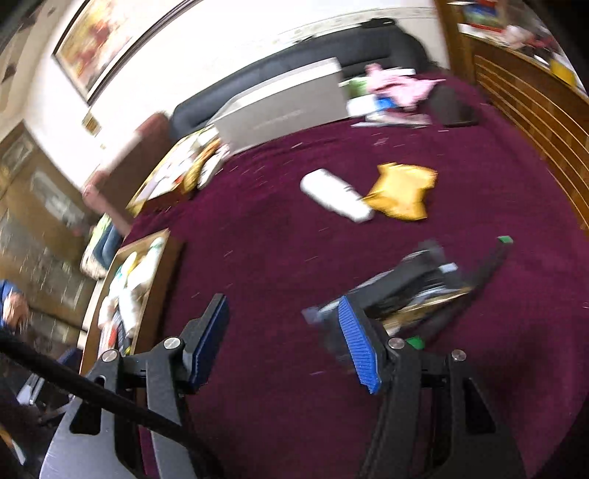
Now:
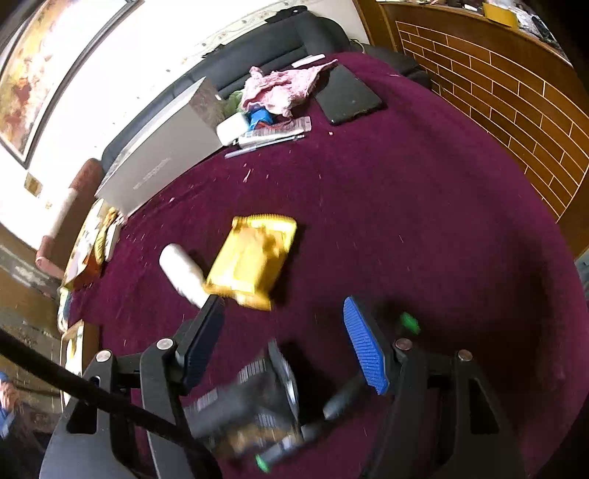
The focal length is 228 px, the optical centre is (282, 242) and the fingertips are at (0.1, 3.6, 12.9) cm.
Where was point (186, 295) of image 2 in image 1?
[335, 210]
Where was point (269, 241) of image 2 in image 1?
[419, 180]
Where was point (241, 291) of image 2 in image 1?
[399, 205]
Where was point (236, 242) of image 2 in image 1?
[393, 176]
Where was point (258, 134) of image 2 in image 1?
[386, 116]
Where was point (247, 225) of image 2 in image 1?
[399, 167]
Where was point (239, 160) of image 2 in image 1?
[369, 130]
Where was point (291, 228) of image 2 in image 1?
[433, 175]
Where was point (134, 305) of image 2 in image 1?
[250, 221]
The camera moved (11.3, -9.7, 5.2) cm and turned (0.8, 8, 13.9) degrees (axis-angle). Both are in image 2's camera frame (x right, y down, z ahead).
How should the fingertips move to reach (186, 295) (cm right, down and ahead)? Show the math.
In image 1: (335, 210)
Lens distortion: too large to triangulate
Estimated depth ≈ 20.2 cm
Right of the camera ≈ -9.3 cm
Down from the camera ≈ 5.1 cm
Offset = (right, down, depth) − fingertips = (-9.3, 5.1, 20.2) − (0.1, 3.6, 12.9) = (-9.4, 1.5, 7.3) cm
If I closed now, would that point be between the fingertips? no
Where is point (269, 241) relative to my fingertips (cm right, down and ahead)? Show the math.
In image 1: (419, 180)
Lens distortion: too large to triangulate
Estimated depth ≈ 18.4 cm
Right of the camera = (x − centre x) × depth / focal length = (269 − 282) × 18.4 / 228 = -1.0 cm
Down from the camera = (y − centre y) × depth / focal length = (241 − 242) × 18.4 / 228 = -0.1 cm
Offset = (right, down, depth) − fingertips = (-1.0, -0.1, 18.4) − (0.1, 3.6, 12.9) = (-1.1, -3.7, 5.5) cm
If I closed now, would that point be between the fingertips? no
